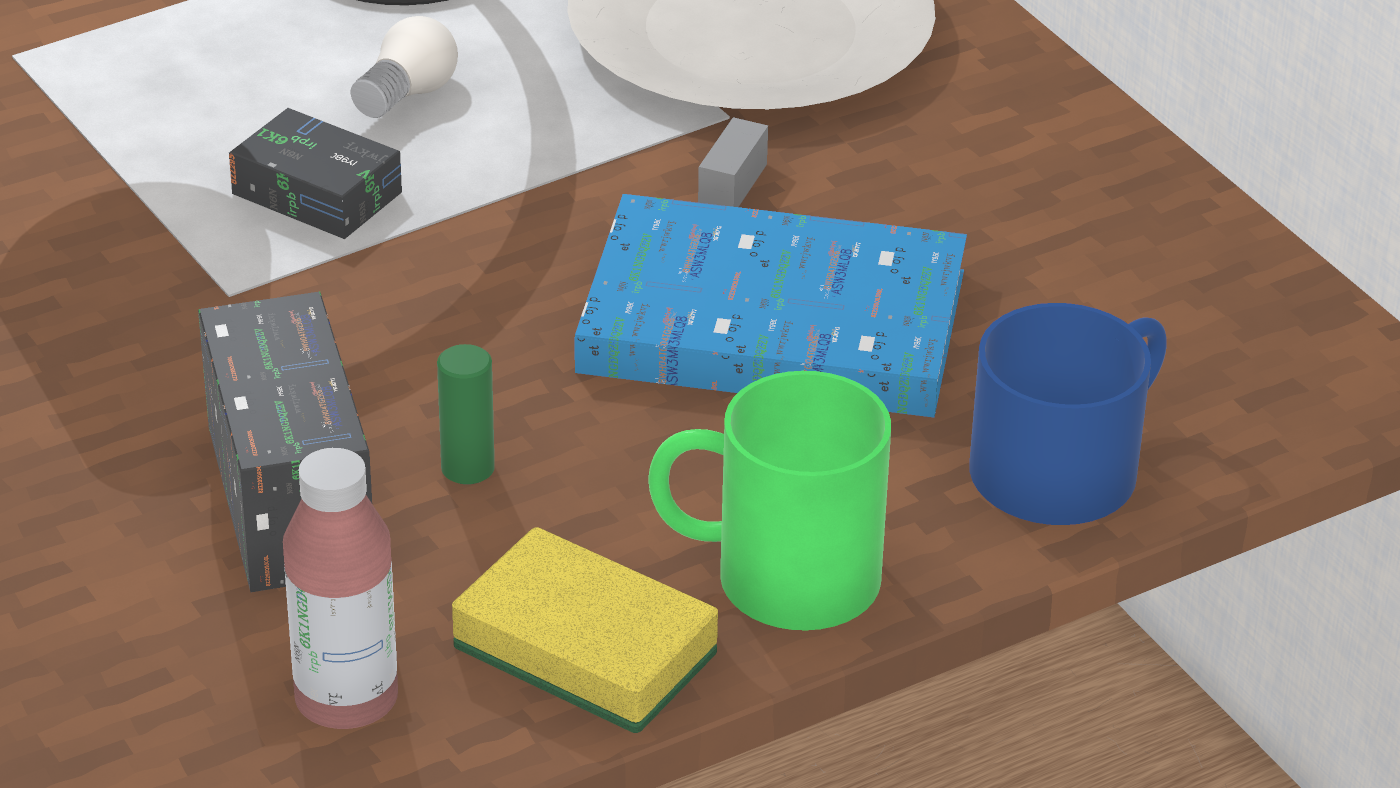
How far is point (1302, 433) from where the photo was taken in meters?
1.832

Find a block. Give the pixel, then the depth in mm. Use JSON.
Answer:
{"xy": [733, 163], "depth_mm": 1969}

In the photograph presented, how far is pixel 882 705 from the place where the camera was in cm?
254.5

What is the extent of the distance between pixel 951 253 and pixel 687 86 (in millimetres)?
229

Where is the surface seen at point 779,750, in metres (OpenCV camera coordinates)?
(0.057, 0.256, 2.507)

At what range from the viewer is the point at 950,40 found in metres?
2.123

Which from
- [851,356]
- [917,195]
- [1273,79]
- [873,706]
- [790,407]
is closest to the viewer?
[790,407]

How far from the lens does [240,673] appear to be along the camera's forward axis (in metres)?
1.675

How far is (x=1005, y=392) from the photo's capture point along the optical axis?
1735mm

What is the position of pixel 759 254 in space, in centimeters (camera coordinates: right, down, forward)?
(3.2, -7.6, 190.5)

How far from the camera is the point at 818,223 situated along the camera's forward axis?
1.929 meters

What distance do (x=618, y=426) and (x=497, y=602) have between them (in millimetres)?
182

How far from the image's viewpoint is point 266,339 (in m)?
1.751

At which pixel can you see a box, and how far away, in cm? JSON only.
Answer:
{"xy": [273, 415], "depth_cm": 170.4}

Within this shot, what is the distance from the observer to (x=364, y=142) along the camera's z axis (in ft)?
6.469

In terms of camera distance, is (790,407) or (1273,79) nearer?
(790,407)

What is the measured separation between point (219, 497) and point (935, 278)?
15.97 inches

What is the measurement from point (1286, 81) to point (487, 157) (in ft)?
1.802

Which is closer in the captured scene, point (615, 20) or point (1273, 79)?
point (615, 20)
